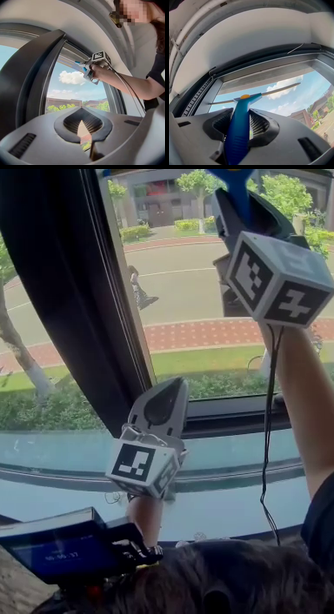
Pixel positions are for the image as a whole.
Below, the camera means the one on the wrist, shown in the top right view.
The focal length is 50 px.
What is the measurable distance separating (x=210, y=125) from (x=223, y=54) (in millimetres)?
354

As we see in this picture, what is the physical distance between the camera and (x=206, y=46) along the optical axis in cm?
20.7

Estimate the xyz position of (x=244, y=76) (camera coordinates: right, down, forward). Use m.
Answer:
(-0.043, -0.036, 0.292)

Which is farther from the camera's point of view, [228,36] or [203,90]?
[228,36]

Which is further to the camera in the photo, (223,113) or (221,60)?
(221,60)

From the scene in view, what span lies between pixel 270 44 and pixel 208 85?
1.367 feet

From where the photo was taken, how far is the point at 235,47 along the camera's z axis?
257 mm

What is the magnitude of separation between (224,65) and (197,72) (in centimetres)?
35.2

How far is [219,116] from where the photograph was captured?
0.054 m

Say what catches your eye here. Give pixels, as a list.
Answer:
- squeegee (236, 139)

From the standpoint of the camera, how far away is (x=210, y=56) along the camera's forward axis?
25.5cm

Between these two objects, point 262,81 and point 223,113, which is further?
point 262,81

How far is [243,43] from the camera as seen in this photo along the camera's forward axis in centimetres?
25.1

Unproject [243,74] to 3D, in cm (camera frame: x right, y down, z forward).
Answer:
(-4.7, -4.8, 27.9)

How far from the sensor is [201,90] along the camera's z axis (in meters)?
0.147

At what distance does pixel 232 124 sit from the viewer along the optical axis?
6.8cm

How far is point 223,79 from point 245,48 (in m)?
0.230

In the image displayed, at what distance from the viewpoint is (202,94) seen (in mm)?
143
